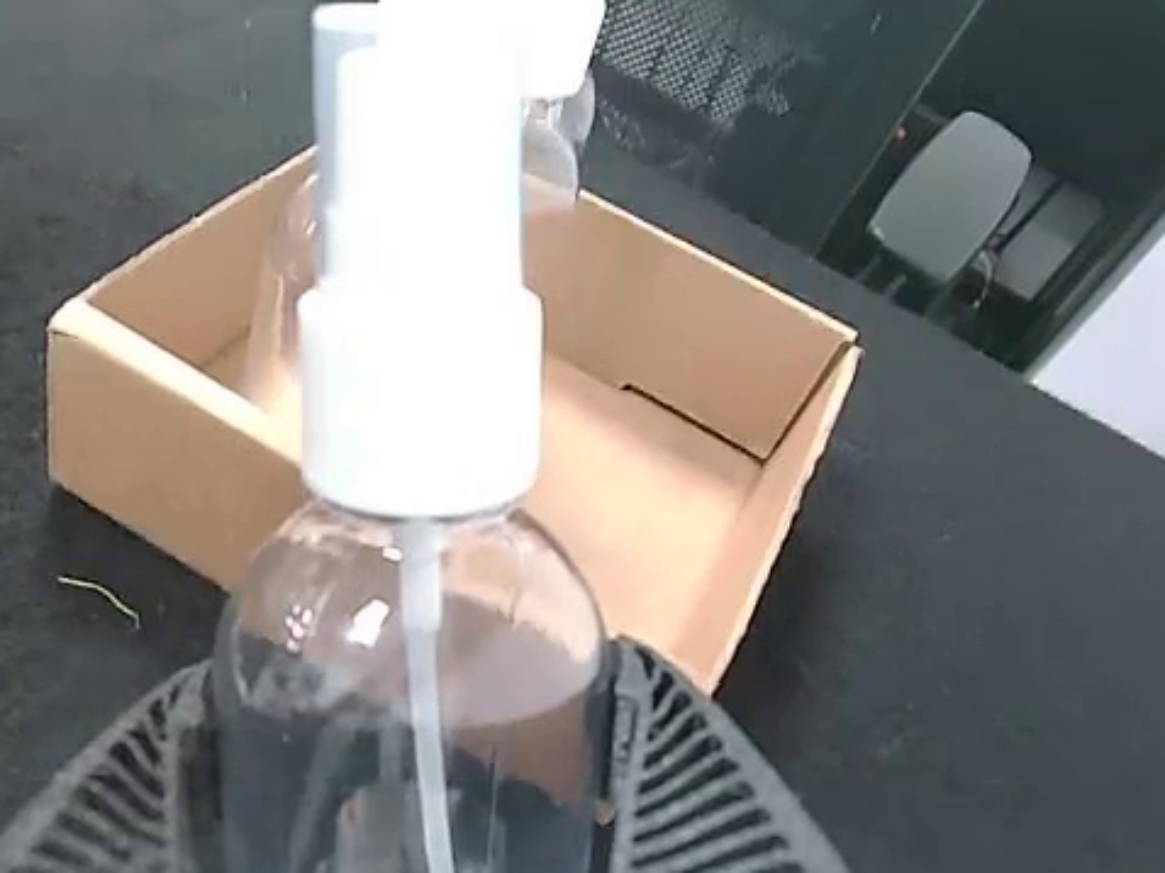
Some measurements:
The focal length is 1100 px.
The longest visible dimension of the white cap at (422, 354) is 4.3 centimeters.
